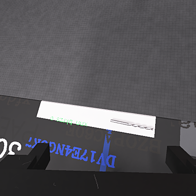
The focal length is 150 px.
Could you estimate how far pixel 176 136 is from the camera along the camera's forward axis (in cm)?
19.1

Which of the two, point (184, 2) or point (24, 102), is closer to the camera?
point (24, 102)

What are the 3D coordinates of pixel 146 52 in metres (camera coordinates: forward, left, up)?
(1.176, -0.368, 0.347)

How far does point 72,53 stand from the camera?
1.309m

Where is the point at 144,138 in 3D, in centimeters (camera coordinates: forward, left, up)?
(19.7, -5.9, -5.2)

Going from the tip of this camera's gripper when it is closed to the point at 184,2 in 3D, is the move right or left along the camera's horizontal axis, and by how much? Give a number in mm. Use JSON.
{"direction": "right", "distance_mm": 685}

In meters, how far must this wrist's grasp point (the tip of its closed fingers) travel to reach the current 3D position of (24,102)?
0.177

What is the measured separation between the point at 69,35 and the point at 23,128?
4.312ft

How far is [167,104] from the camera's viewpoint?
3.373 feet

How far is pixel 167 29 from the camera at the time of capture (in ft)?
3.945

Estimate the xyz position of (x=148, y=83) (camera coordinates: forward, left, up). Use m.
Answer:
(1.098, -0.358, 0.106)

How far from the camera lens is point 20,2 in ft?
5.491

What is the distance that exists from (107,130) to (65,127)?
6.4 cm

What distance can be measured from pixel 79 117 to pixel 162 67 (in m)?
1.047

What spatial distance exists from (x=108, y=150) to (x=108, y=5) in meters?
1.507

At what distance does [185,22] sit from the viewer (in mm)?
1192

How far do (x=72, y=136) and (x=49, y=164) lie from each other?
1.97 inches

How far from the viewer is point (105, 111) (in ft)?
0.714

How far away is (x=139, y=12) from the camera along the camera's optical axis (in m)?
1.306

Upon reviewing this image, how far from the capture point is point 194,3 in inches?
48.39

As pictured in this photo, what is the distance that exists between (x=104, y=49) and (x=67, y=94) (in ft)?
1.578

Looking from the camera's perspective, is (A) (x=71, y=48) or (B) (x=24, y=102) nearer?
(B) (x=24, y=102)

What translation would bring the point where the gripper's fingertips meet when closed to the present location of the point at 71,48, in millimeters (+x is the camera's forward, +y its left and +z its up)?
(1195, 246, 490)
